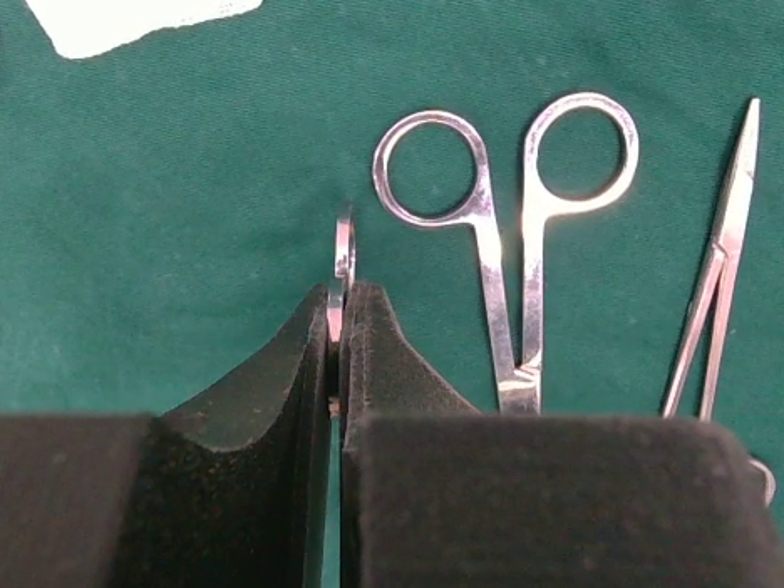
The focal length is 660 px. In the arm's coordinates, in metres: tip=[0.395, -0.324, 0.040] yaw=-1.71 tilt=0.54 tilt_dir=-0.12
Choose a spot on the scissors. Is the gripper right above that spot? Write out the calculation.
Scissors: at (543, 208)
Where the gripper would land: (347, 276)
Error right in the picture ≈ 0.047 m
Error up in the picture ≈ 0.017 m
Picture right, in the arm's axes = (cos(yaw), sin(yaw)) = (cos(-1.71), sin(-1.71)) = (-0.139, -0.990)
Picture up, in the arm's axes = (-sin(yaw), cos(yaw)) = (0.990, -0.139)
Move = error right × picture right + error up × picture up = 0.047 × (-0.139, -0.990) + 0.017 × (0.990, -0.139) = (0.010, -0.049) m
Goal = tip + move = (0.395, -0.324) + (0.010, -0.049) = (0.405, -0.373) m
Length of the move = √(0.010² + (-0.049)²) = 0.050 m
Lined up (within 0.02 m)? 0.050 ≥ 0.02, so no
